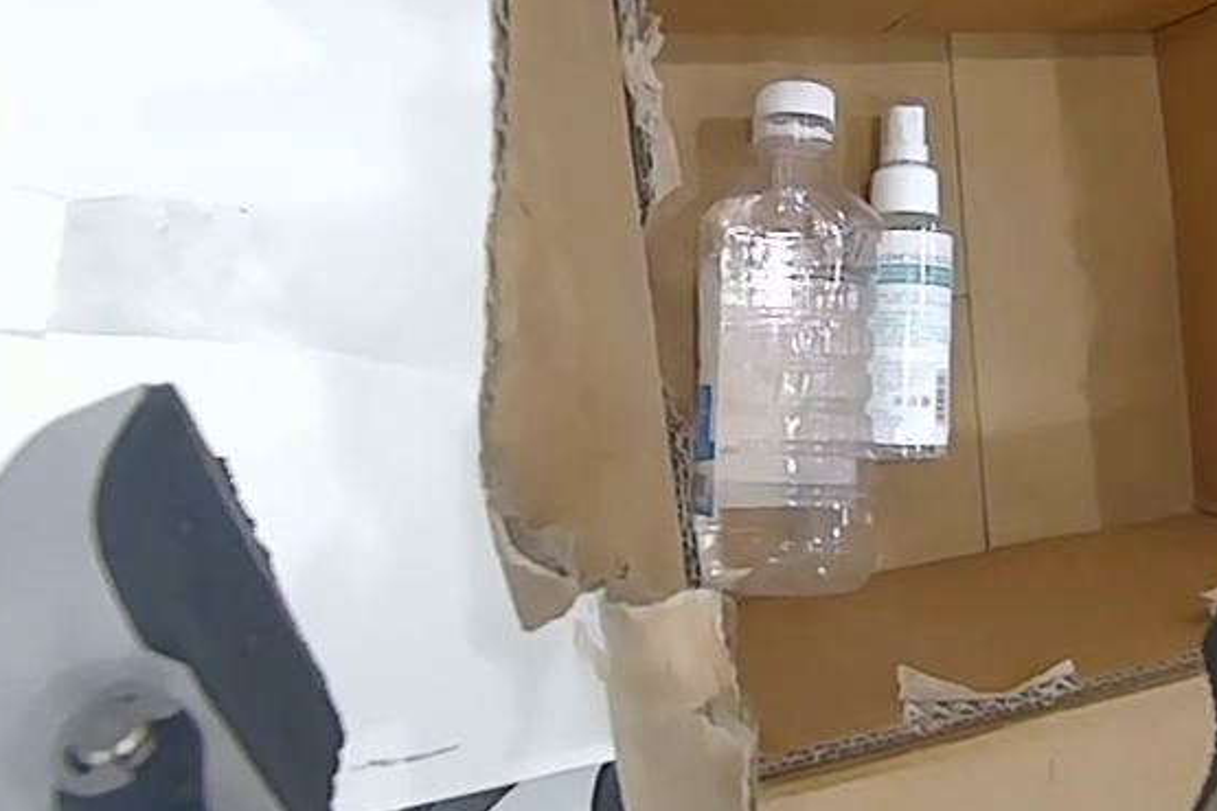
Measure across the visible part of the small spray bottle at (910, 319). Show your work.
True span ≈ 13.8 cm
Edge pixels: (909, 459), (913, 102)
Span in pixels = sqrt((913 - 909)^2 + (459 - 102)^2) = 357 px
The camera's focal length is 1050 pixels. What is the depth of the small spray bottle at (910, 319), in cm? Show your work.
Distance from the camera = focal length * true span / span in pixels = 1050 * 13.8 / 357 = 40.6 cm
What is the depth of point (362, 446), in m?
0.371
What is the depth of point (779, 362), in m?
0.366
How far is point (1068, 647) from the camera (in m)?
0.322
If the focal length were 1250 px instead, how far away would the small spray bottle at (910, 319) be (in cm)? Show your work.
Distance from the camera = focal length * true span / span in pixels = 1250 * 13.8 / 357 = 48.3 cm
